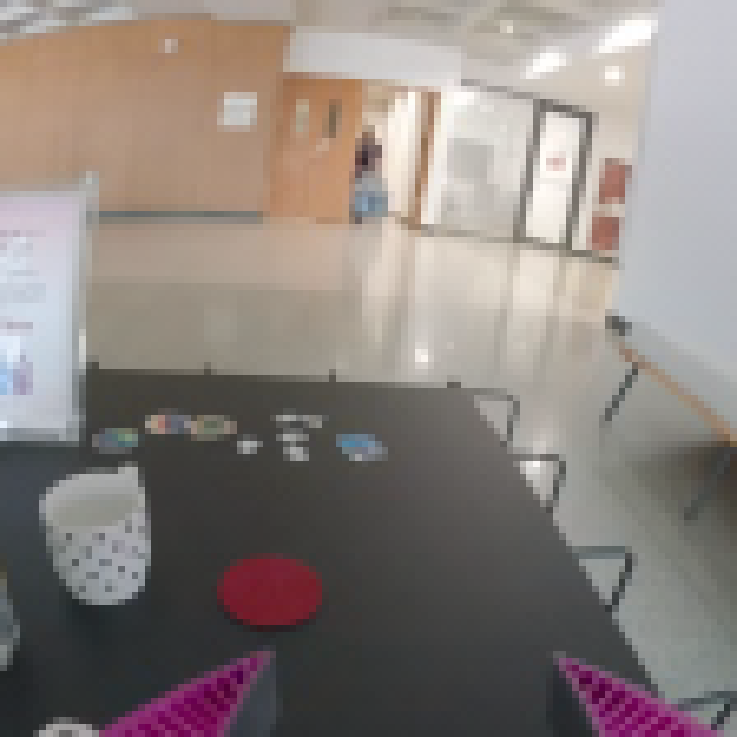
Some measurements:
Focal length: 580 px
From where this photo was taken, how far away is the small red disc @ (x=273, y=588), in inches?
I'd estimate 17.9 in.
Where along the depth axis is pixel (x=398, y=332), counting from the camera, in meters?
2.818 m, roughly.
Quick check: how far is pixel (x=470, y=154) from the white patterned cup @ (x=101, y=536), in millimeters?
My estimate is 7511 mm.
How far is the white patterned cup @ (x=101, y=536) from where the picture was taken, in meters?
Roughly 0.378 m from the viewpoint.
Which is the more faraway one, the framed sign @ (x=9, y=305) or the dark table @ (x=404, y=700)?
The framed sign is farther.
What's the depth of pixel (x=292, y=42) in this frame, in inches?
Somewhere near 261.4 in.
